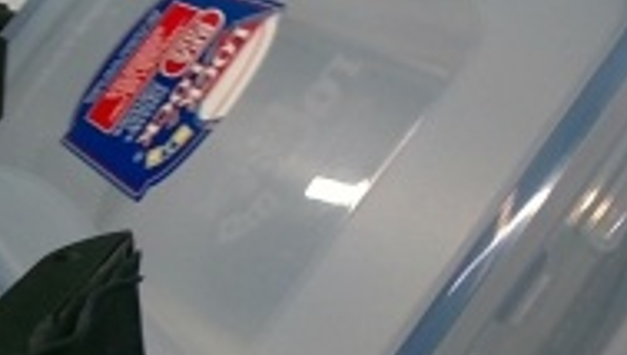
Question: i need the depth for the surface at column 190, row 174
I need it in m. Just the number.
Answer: 0.146

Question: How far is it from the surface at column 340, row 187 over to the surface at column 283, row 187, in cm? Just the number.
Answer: 1.2

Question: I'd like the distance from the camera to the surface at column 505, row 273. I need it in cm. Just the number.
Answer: 10.2

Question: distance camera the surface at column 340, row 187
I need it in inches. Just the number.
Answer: 4.9

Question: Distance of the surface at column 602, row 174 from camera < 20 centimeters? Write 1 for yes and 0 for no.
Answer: 1

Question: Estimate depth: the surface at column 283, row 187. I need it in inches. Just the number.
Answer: 5.1

